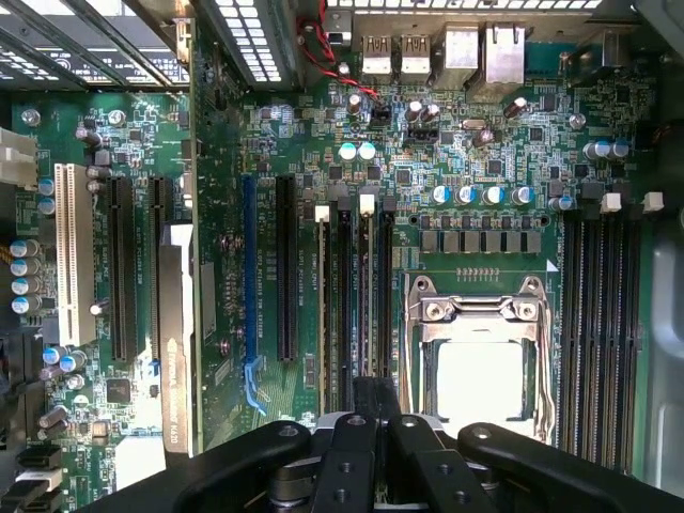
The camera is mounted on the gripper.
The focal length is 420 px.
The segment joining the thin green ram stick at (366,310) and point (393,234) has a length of 0.040 m.
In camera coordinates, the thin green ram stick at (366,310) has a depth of 0.209 m.
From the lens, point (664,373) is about 0.209 m away.
